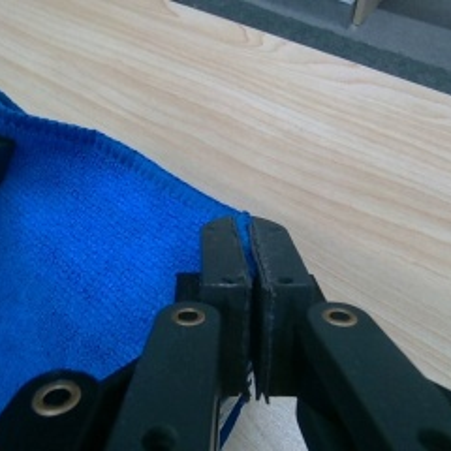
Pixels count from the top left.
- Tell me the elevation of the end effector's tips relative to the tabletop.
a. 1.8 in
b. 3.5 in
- b. 3.5 in
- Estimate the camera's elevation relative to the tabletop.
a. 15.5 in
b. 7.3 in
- b. 7.3 in
